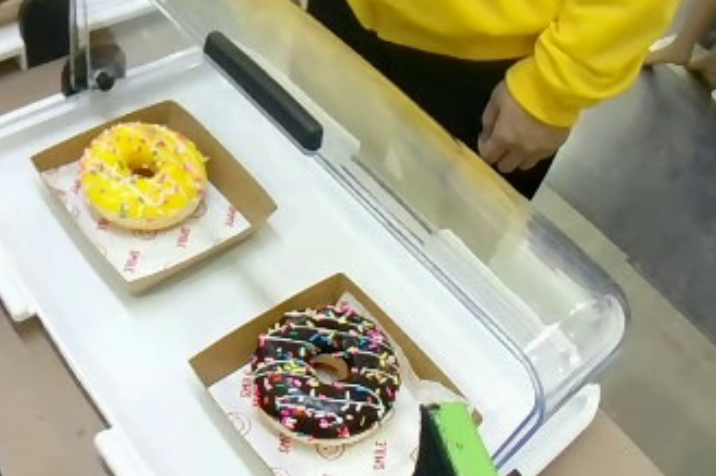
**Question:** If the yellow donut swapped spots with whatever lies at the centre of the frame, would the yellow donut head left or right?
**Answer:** Right.

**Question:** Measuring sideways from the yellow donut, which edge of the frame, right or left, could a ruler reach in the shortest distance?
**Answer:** Left.

